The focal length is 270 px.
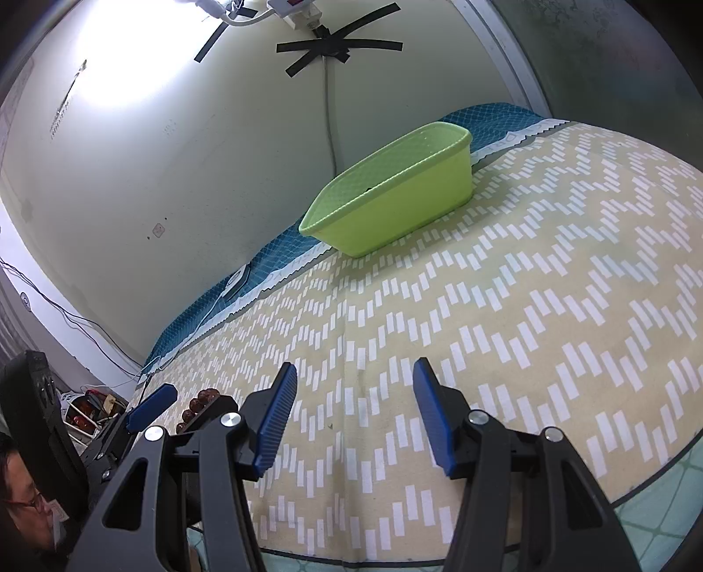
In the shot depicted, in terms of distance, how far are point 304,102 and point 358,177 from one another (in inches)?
7.37

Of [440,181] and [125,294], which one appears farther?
[125,294]

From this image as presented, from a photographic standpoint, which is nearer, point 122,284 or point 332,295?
point 332,295

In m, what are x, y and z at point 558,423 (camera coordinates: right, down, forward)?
(0.077, 0.046, 0.071)

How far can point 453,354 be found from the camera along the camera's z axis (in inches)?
4.77

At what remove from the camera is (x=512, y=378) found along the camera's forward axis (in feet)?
0.310

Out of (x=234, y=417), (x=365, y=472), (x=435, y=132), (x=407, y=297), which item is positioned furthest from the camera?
(x=435, y=132)

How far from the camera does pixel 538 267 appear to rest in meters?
0.117

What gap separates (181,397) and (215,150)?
0.411 metres

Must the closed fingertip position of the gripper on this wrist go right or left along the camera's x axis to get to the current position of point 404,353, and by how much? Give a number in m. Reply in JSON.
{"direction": "right", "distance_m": 0.026}

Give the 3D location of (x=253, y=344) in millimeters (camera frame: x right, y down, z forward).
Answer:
(-102, 46, 261)

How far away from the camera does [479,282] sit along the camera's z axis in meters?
0.138

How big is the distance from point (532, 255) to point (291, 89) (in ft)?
1.422

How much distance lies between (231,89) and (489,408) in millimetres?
530

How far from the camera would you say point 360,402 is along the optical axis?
136 mm

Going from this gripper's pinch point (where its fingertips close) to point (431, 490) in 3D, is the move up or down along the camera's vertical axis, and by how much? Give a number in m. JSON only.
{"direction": "down", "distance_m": 0.039}

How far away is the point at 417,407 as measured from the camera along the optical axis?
115 mm

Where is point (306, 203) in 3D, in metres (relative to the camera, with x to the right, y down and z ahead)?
(-0.084, -0.175, 0.463)

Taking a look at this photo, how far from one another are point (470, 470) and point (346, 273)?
19.4 centimetres

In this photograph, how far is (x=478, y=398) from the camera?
0.325 feet

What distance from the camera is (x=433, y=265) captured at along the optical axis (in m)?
0.172

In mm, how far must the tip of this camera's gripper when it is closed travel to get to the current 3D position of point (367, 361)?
26

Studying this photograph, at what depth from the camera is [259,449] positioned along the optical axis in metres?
0.069

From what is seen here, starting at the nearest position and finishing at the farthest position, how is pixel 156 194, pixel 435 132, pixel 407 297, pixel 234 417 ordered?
pixel 234 417, pixel 407 297, pixel 435 132, pixel 156 194

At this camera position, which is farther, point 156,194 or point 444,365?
point 156,194

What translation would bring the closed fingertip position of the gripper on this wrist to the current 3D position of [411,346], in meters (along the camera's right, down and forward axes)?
(0.030, -0.011, 0.011)

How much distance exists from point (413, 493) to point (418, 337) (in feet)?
0.264
